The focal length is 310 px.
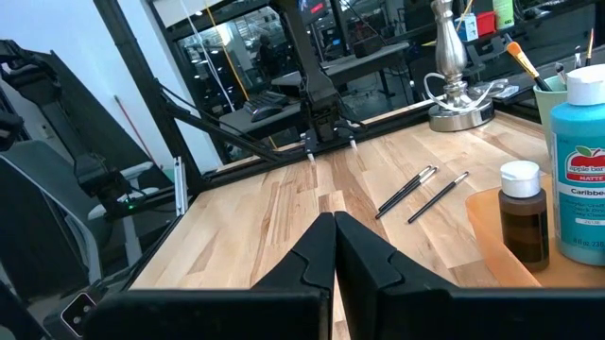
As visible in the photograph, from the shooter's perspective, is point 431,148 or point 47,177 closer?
point 431,148

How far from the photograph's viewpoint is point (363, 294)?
0.07m

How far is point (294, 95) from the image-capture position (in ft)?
4.22

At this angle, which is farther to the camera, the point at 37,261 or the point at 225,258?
the point at 37,261

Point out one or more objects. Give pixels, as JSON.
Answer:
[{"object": "green cup", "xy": [545, 106]}]

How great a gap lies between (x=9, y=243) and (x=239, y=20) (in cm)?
289.3

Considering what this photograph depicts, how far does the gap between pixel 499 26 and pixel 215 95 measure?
2839 millimetres

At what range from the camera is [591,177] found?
0.742ft

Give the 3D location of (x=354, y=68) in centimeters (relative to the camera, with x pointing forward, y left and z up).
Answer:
(118.3, -17.3, 39.2)

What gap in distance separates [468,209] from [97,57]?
12.323ft

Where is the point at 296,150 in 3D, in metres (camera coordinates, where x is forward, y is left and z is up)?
(0.798, 0.033, 0.050)

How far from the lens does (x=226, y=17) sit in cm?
366.8

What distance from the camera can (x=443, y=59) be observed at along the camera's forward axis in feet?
2.01

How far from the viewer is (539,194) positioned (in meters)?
0.25

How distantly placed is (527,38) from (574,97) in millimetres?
3949

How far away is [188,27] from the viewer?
11.971ft

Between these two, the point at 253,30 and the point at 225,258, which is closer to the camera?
the point at 225,258

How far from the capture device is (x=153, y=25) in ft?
10.54
